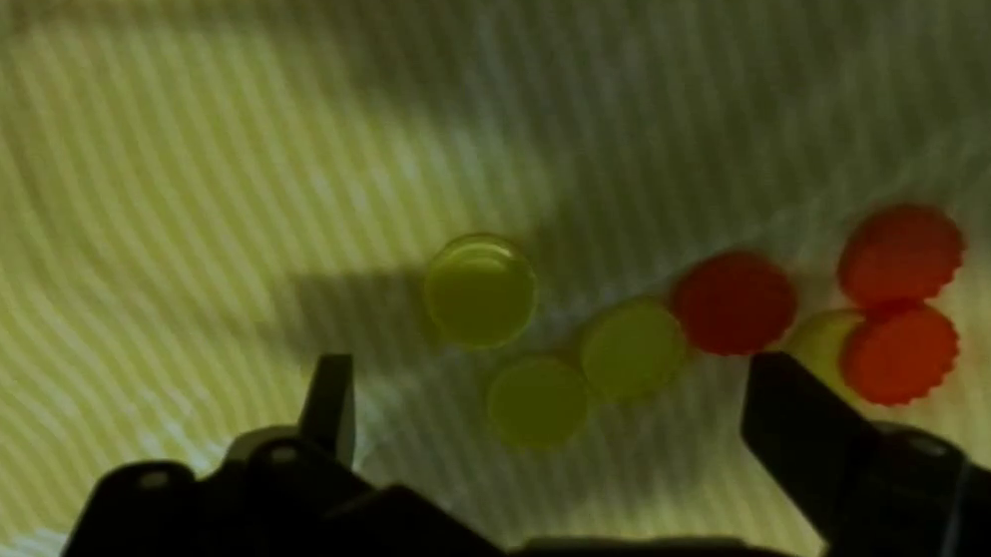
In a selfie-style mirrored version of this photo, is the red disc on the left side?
Yes.
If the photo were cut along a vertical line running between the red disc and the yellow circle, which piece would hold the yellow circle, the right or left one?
Left.
